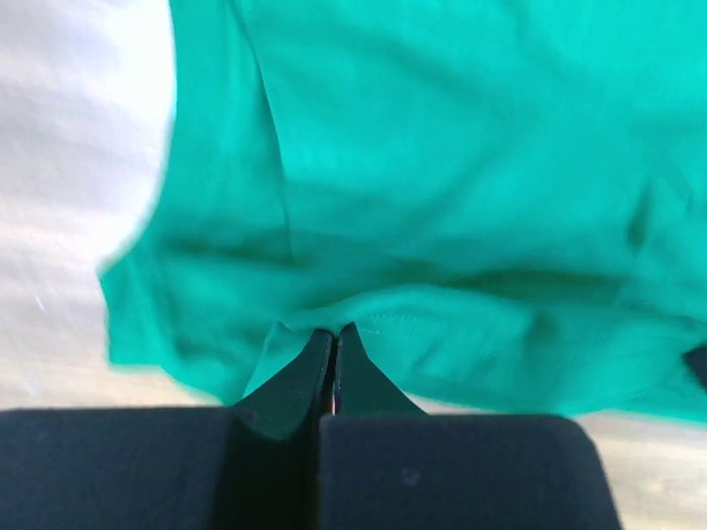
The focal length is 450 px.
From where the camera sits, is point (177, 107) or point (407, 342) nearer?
point (177, 107)

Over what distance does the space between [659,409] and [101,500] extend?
290 millimetres

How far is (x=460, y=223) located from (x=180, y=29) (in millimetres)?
138

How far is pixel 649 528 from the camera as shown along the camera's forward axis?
29.9 centimetres

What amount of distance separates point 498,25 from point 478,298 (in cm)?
11.3

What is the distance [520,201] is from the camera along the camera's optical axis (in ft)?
0.66

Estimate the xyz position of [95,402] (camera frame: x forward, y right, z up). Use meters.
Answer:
(0.234, -0.135, -0.072)

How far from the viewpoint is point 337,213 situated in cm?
20.0

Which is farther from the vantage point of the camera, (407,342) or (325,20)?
(407,342)

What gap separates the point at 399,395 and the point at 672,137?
193 millimetres

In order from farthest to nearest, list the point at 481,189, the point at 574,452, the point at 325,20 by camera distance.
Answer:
the point at 481,189
the point at 325,20
the point at 574,452

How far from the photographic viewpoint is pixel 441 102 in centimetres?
18.6

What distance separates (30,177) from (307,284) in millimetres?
126

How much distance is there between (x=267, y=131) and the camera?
189 mm

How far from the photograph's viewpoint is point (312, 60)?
0.589 ft

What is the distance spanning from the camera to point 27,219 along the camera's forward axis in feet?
0.65

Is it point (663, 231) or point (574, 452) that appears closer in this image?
point (574, 452)

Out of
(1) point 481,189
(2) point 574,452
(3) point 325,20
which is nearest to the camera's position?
(2) point 574,452

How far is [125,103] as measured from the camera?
0.18 metres

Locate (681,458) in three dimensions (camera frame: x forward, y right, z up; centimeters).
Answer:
(27.6, 20.5, -12.1)

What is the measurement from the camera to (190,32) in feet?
0.57

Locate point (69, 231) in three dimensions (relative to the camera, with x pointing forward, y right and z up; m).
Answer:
(0.200, -0.126, 0.015)

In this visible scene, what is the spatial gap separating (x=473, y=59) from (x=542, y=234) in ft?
0.27
